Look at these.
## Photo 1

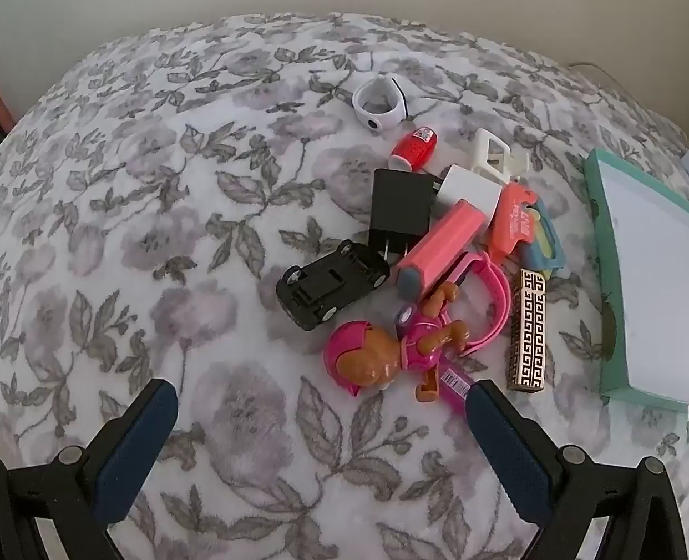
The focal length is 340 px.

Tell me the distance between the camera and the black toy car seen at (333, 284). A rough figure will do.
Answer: The photo places the black toy car seen at (333, 284) at a depth of 19 cm.
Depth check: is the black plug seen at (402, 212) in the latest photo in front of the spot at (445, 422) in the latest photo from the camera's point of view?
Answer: no
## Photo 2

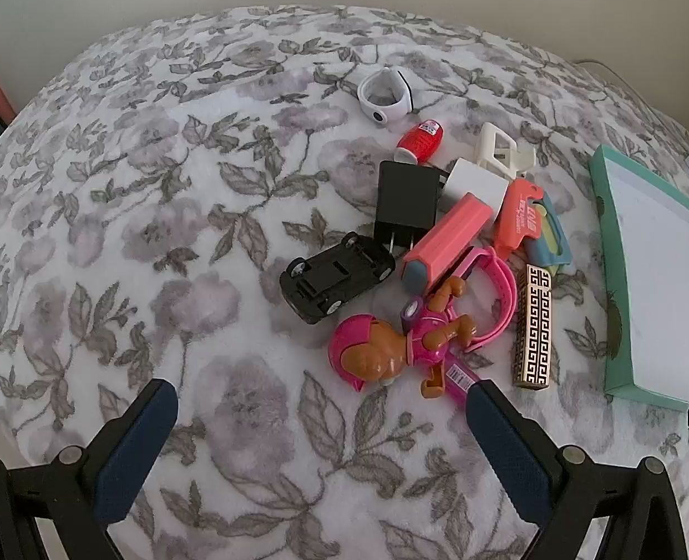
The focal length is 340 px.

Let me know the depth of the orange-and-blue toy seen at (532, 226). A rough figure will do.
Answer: The camera's distance to the orange-and-blue toy seen at (532, 226) comes out to 21 cm.
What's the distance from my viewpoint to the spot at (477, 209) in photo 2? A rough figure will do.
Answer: From the lens, the spot at (477, 209) in photo 2 is about 19 cm away.
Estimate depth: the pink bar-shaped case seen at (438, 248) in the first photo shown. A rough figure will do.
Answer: The distance from the camera to the pink bar-shaped case seen at (438, 248) in the first photo shown is 19 cm.
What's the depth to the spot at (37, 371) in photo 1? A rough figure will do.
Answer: The range from the camera to the spot at (37, 371) in photo 1 is 19 cm.
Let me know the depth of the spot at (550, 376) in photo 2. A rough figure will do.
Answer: The spot at (550, 376) in photo 2 has a depth from the camera of 19 cm.
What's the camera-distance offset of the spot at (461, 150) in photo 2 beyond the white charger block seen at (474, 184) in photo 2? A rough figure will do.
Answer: How much farther the spot at (461, 150) in photo 2 is than the white charger block seen at (474, 184) in photo 2 from the camera: 5 cm.
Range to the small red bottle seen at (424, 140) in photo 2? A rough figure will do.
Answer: The depth of the small red bottle seen at (424, 140) in photo 2 is 25 cm.
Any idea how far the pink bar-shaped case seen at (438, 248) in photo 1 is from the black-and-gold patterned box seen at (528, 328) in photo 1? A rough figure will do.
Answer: The direct distance between the pink bar-shaped case seen at (438, 248) in photo 1 and the black-and-gold patterned box seen at (528, 328) in photo 1 works out to 8 cm.
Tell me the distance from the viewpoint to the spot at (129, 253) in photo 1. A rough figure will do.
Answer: Measured from the camera, the spot at (129, 253) in photo 1 is 23 cm away.
